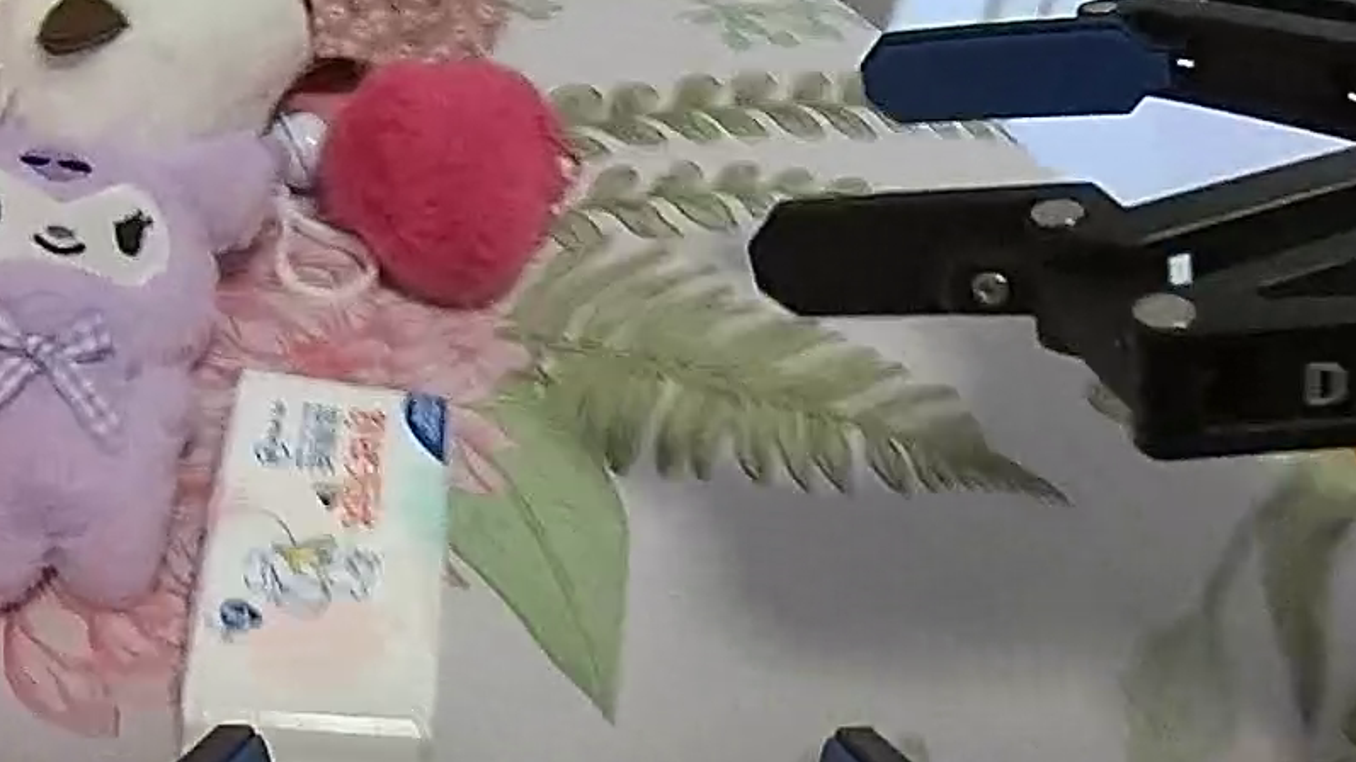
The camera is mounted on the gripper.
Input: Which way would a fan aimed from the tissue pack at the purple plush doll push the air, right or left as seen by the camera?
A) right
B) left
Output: B) left
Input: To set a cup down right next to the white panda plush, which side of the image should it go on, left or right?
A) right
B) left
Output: B) left
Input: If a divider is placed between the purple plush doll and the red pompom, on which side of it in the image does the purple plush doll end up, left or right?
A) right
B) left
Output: B) left
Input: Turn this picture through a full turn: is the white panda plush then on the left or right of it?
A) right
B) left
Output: B) left
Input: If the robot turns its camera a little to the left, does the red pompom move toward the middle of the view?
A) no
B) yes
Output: B) yes
